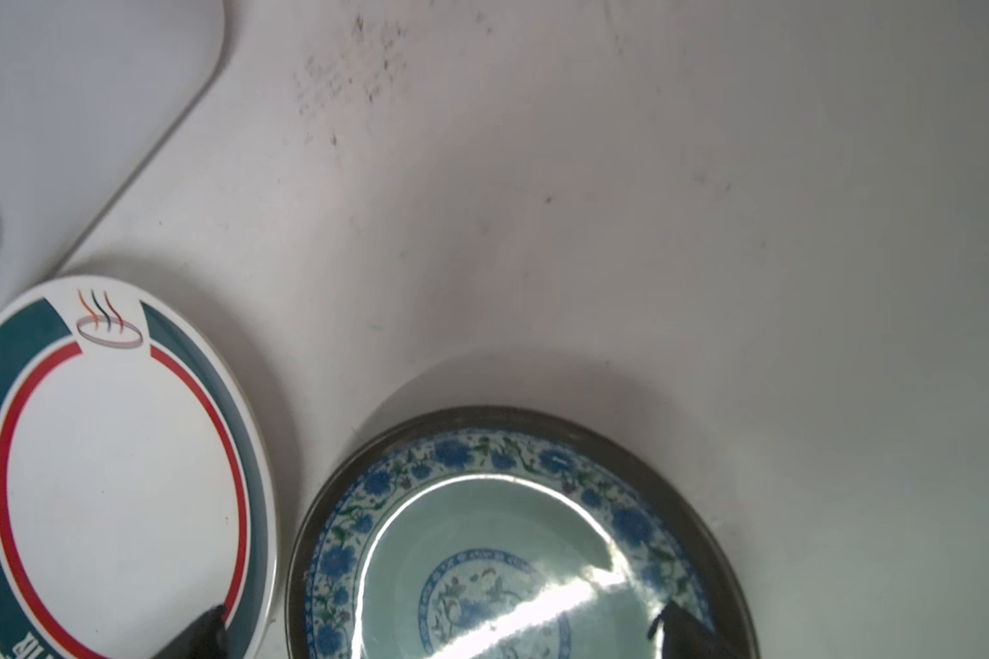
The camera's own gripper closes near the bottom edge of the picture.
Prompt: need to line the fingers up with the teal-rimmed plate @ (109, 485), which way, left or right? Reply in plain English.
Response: Aligning the TCP with the teal-rimmed plate @ (109, 485) requires a shift to the left.

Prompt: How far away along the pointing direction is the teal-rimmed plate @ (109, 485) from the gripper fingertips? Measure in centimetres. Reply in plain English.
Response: The forward distance from the fingertips along the gripper's axis to the teal-rimmed plate @ (109, 485) is 9.4 cm.

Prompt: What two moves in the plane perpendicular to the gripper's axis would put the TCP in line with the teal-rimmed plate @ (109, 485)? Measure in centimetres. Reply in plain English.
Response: The sideways and vertical offset from the gripper's axis to the teal-rimmed plate @ (109, 485) is 14.9 cm to the left and 3.9 cm down.

